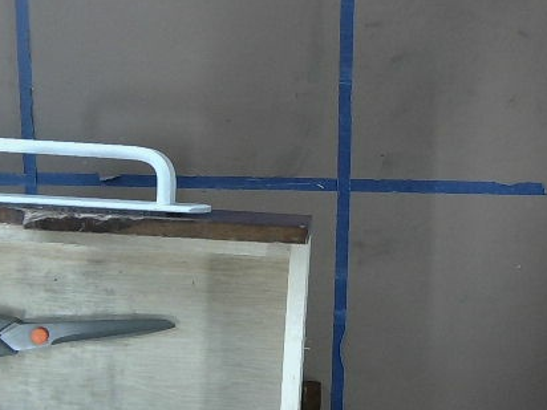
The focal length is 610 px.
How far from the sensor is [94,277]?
0.379 meters

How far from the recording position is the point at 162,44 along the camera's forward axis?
1.546 ft

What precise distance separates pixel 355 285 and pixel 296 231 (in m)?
0.204

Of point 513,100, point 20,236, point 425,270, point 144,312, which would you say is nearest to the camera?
point 20,236

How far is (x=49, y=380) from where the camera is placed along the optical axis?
1.259ft

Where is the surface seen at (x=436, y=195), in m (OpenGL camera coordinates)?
(0.126, 0.007, -0.469)

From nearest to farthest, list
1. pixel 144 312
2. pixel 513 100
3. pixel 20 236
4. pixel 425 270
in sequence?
pixel 20 236, pixel 144 312, pixel 513 100, pixel 425 270

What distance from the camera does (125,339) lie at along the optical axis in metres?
0.378

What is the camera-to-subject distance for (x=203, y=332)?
37.4cm

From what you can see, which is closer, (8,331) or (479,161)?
(8,331)

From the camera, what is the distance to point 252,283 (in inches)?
14.56

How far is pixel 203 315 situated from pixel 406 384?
21.1cm

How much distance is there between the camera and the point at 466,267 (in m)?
0.476

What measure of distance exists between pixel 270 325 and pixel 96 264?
110mm

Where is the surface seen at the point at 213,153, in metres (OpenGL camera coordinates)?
(-0.047, 0.040, -0.482)

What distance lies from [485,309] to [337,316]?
118 mm

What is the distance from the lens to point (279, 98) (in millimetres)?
469

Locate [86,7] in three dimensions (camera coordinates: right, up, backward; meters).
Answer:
(-0.140, 0.149, -0.473)

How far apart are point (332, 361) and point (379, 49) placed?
25.1 cm

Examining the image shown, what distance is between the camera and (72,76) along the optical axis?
484mm

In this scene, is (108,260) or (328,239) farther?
(328,239)

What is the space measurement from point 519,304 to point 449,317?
57 millimetres

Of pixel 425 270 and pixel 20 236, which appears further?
pixel 425 270
